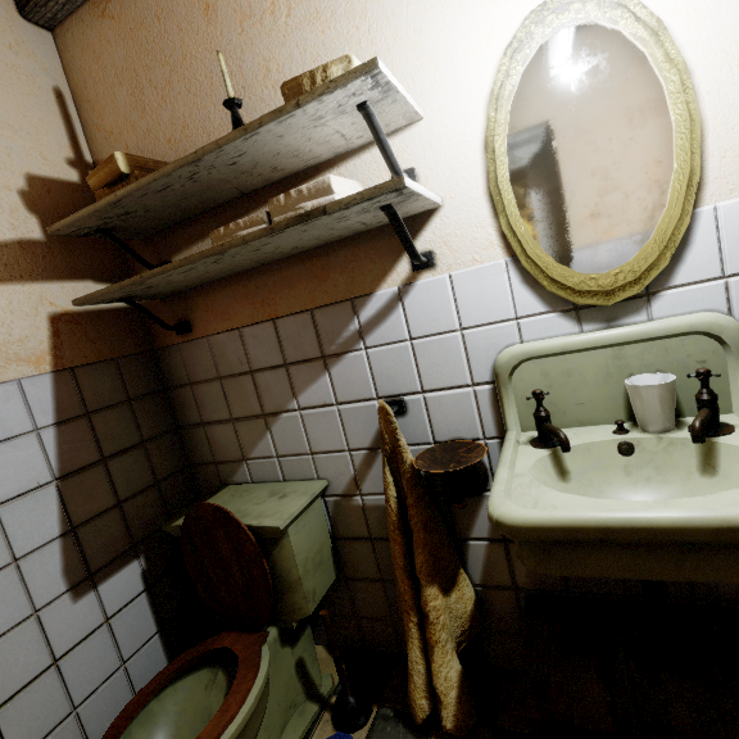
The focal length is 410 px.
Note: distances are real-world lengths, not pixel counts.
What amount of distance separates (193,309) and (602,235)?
151 centimetres

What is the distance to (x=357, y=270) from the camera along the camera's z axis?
1.40m

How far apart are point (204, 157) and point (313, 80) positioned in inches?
14.1

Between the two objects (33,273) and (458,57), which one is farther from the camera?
(33,273)

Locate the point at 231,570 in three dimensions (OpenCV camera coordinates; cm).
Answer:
(-49, 71, 149)

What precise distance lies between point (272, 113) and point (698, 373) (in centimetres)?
121

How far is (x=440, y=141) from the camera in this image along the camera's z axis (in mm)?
1196

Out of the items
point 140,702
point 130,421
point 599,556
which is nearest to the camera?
point 599,556

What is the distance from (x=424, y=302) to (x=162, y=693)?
5.19 feet

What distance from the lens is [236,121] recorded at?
4.10 ft

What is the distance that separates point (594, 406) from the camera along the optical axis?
1165 mm

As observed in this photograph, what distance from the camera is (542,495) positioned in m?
0.89

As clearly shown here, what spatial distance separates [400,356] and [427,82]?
0.82 m

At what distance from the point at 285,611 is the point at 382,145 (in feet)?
5.14

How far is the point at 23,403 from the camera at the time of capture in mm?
1425

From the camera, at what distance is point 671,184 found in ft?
3.16

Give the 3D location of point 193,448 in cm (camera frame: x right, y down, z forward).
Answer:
(-81, 36, 192)

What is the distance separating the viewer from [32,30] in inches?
64.1

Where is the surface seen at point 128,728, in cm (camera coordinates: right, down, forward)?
(-75, 112, 132)

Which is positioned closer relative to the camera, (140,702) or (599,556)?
(599,556)

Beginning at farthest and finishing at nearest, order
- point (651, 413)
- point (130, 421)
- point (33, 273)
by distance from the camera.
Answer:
point (130, 421), point (33, 273), point (651, 413)

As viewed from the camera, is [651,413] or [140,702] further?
[140,702]

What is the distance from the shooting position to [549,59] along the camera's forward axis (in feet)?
3.33
